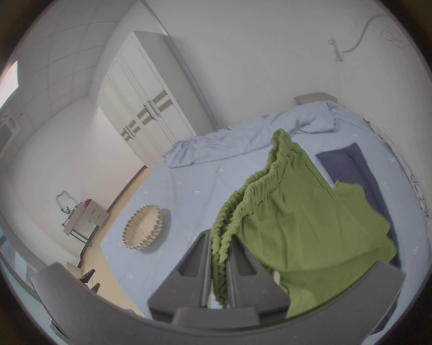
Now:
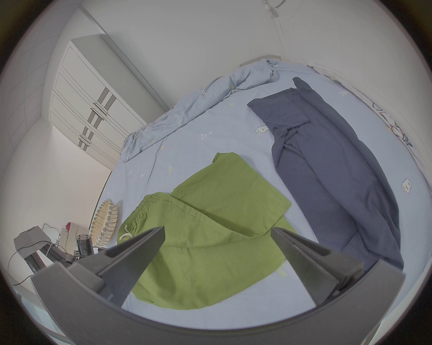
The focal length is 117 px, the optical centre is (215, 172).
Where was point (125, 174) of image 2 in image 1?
[172, 182]
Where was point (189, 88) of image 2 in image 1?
[241, 109]
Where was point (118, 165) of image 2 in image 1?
[160, 167]
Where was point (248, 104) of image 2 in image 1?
[317, 155]
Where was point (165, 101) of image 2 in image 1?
[215, 115]
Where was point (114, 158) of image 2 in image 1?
[153, 157]
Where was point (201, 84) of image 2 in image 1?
[254, 107]
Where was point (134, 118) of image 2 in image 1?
[185, 127]
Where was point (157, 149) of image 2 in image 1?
[215, 170]
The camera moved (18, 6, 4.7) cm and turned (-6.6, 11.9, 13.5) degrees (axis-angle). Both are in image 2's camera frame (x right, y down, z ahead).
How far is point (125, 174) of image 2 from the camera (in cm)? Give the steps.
Same point in image 1: (172, 182)
Lens distortion: too large to triangulate
Depth by eye ~ 71.9 cm
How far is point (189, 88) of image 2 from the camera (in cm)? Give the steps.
Same point in image 1: (241, 109)
Lens distortion: too large to triangulate
Depth by eye ~ 130.4 cm
